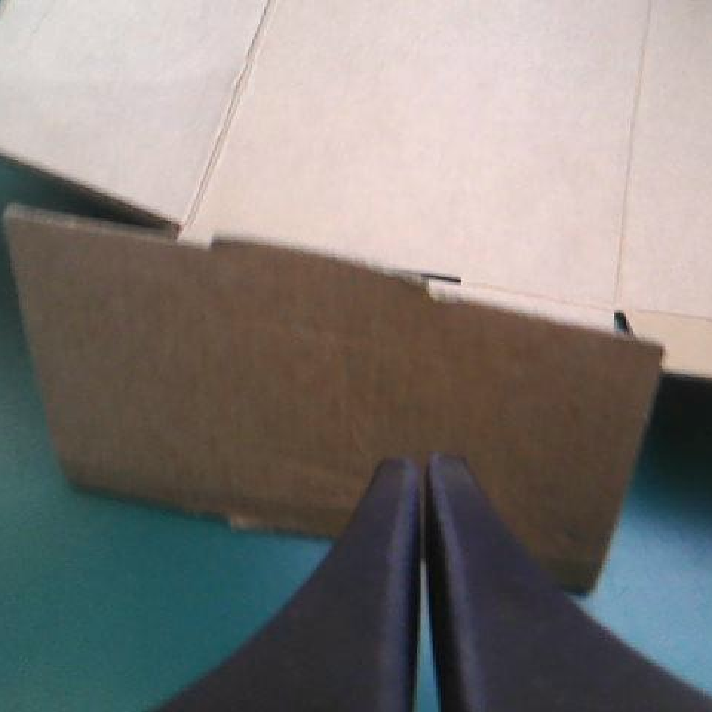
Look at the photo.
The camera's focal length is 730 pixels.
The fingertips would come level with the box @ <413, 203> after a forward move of 20.1 centimeters.
